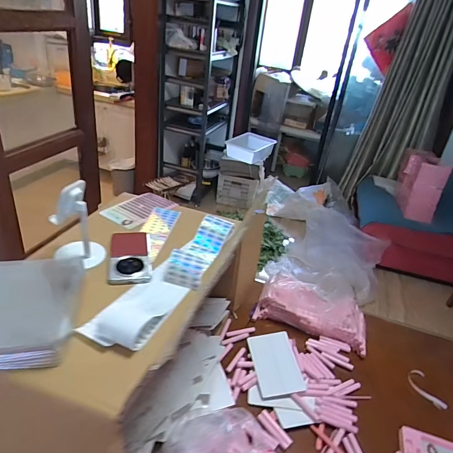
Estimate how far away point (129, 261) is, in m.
0.730
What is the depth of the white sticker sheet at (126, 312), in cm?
61.5
